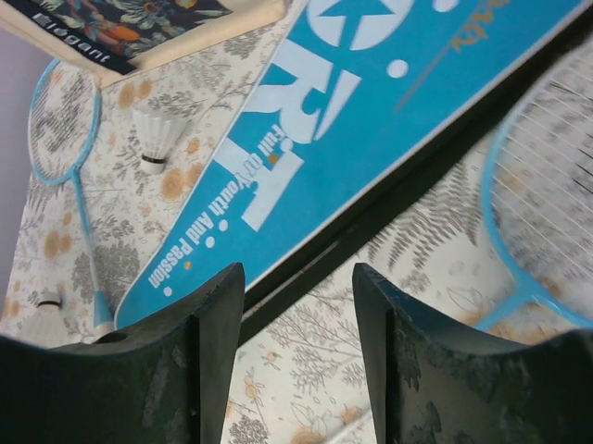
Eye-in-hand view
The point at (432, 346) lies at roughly 67mm from the camera.
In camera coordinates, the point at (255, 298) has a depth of 343mm.
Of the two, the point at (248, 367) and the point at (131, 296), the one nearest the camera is the point at (248, 367).
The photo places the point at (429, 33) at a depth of 292mm.
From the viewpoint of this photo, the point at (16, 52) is 641mm away.
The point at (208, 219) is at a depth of 386mm.
